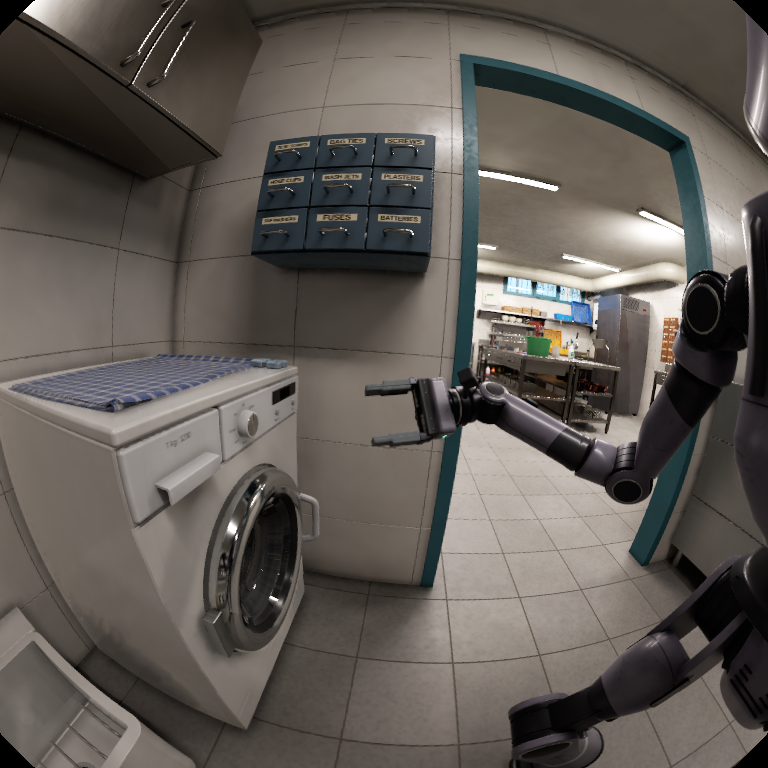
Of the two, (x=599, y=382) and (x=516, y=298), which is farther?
(x=516, y=298)

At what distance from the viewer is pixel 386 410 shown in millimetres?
957

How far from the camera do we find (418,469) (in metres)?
0.980

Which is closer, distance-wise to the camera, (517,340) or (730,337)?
(730,337)

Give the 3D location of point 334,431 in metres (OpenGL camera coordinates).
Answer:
(-0.158, -0.152, -0.982)

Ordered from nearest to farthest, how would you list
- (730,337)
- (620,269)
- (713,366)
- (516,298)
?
(730,337)
(713,366)
(620,269)
(516,298)

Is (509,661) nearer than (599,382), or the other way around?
(509,661)

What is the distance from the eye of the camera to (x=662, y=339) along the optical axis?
12.007 feet

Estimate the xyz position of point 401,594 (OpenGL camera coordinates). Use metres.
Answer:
(0.067, -0.806, -1.011)

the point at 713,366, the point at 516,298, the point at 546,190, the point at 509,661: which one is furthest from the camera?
the point at 516,298

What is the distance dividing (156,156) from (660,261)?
18.627ft

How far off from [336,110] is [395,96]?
21.6cm

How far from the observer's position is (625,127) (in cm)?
77.4

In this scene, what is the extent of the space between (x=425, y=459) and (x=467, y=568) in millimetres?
636

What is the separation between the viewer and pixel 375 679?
62.6cm

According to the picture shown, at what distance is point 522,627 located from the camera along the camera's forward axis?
80.4cm

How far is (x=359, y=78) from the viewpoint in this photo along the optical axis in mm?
767

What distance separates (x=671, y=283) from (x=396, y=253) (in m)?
5.454

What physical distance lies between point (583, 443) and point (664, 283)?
5.579 m

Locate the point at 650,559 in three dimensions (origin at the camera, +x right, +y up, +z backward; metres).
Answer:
(1.314, -0.865, -0.967)

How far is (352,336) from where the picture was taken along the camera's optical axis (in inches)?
36.58

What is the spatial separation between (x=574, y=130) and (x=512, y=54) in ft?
3.798

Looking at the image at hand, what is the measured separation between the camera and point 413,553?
40.86 inches
